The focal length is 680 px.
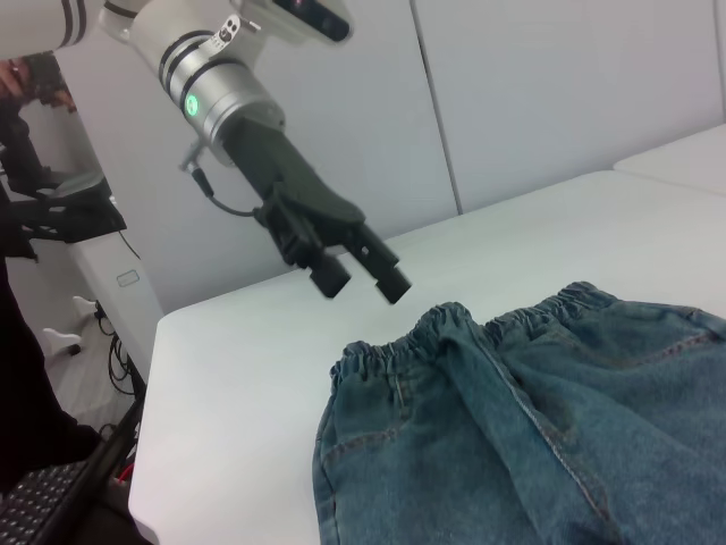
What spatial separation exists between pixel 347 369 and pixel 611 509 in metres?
0.238

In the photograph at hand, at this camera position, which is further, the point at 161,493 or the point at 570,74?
the point at 570,74

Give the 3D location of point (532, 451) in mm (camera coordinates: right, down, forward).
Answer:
(83, 90, 352)

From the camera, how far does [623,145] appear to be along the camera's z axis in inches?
34.46

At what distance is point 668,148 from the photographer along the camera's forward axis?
871mm

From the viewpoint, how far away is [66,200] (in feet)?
4.783

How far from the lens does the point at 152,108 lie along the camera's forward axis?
75.5cm

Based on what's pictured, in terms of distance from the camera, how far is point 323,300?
70.9 centimetres

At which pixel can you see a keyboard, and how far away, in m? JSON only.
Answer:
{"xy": [45, 500], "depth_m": 0.643}

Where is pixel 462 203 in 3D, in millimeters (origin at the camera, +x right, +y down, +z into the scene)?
(116, -88, 861)

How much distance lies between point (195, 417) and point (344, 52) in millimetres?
437

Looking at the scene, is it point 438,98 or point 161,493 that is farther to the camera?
point 438,98

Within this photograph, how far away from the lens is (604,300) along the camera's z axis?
517mm

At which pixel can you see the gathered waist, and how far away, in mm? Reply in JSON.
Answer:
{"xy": [454, 329], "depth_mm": 482}

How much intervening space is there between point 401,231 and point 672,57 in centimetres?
39.0

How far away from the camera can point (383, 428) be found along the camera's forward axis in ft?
1.454

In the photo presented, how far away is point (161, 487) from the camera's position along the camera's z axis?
46.5 cm

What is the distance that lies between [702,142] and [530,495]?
67.1 centimetres

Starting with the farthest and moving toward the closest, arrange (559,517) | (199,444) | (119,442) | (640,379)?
(119,442)
(199,444)
(640,379)
(559,517)
